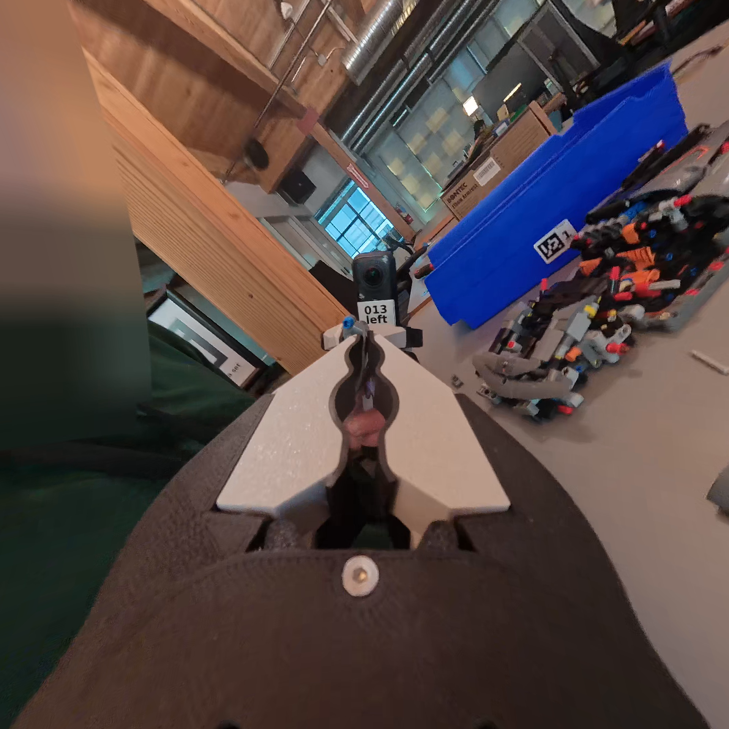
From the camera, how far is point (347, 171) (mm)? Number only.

4747

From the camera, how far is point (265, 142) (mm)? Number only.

4730

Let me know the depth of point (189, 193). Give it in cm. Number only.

63.6

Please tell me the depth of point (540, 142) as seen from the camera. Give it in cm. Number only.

74.9

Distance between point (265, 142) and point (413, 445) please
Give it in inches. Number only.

236.1

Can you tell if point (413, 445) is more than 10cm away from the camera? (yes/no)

No

